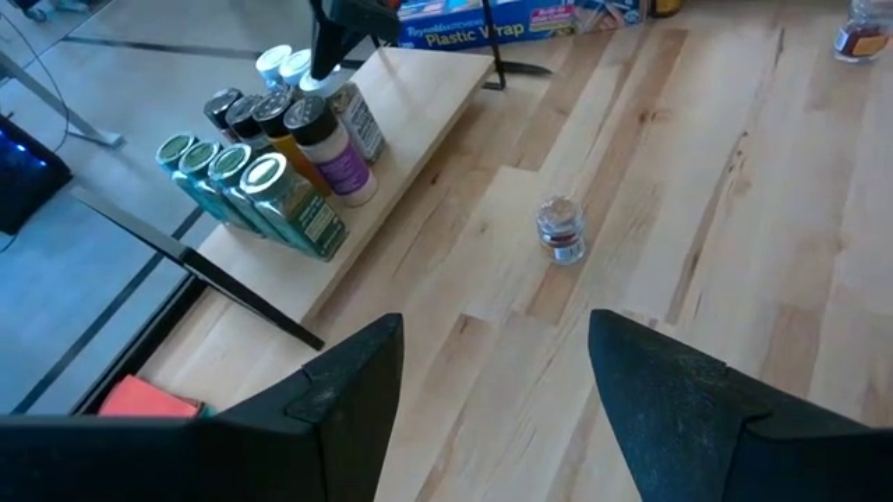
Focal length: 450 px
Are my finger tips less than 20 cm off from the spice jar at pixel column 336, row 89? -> no
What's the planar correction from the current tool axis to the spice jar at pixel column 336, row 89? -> left by 12.3 cm, up by 5.6 cm
